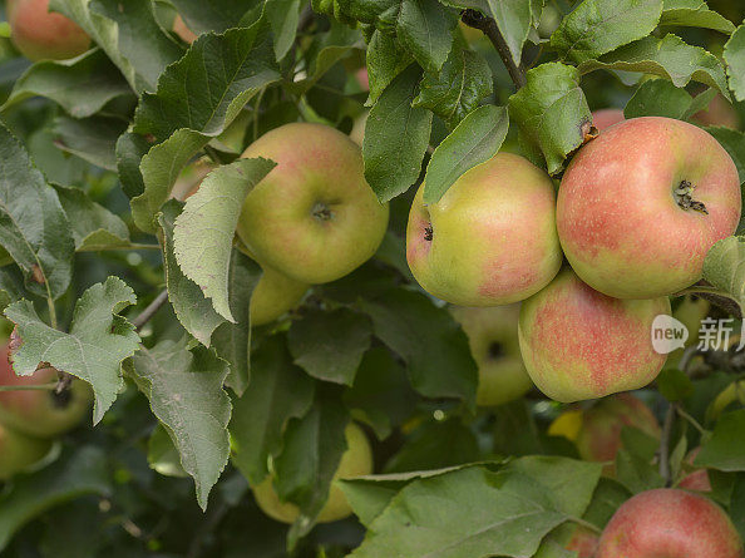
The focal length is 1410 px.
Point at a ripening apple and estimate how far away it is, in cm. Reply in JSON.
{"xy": [646, 206], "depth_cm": 47.6}
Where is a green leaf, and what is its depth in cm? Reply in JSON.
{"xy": [463, 532], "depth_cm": 57.5}
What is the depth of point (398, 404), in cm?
70.0
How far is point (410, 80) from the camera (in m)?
0.512
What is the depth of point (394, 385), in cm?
70.6
